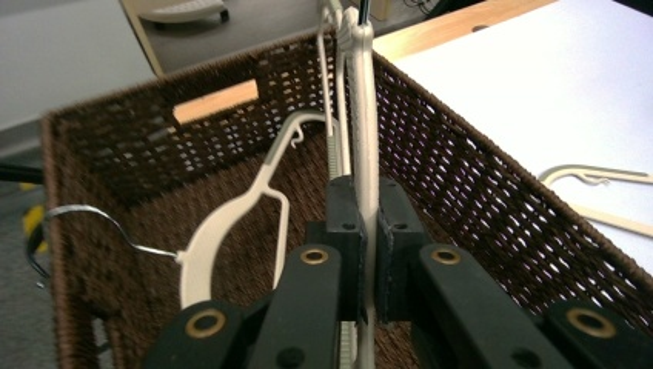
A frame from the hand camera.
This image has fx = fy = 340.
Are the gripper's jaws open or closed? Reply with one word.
Closed
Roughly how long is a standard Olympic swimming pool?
An Olympic swimming pool is 50 metres long.
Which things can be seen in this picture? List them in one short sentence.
There are pale clothes hangers, a brown woven basket, a dark gripper and a white surface with a wooden edge.
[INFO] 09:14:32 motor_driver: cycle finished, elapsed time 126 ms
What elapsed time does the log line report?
126 ms
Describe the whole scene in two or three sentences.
A dark gripper holds a pale plastic clothes hanger upright over a brown woven basket. Another pale hanger with a metal hook rests inside the basket, and part of one more lies on a white surface to the right. A grey floor can be seen to the left.
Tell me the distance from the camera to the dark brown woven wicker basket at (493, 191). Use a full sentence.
In this image, the depth of the dark brown woven wicker basket at (493, 191) is roughly 23.7cm.
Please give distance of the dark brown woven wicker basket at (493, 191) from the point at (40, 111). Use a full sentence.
Taking depth into account, the dark brown woven wicker basket at (493, 191) and the point at (40, 111) are 154.0cm apart.
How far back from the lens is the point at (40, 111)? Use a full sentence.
The camera is separated from the point at (40, 111) by 120.9cm.
